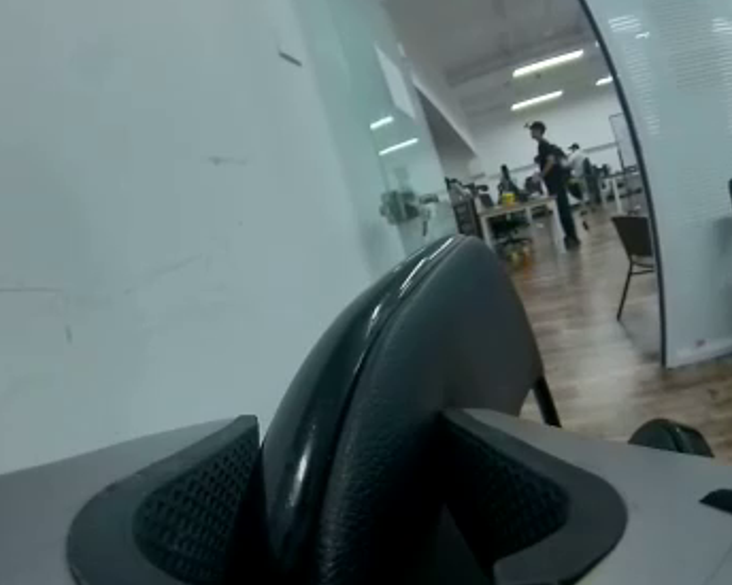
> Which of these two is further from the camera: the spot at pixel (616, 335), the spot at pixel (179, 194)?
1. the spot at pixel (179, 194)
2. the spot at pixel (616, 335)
2.
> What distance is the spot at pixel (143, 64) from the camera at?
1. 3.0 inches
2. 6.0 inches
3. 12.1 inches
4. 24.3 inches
3.
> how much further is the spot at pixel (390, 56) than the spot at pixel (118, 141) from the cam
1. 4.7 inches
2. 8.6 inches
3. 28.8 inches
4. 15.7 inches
3.
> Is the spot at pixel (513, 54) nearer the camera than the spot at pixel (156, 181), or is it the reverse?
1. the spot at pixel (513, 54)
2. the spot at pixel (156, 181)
2.
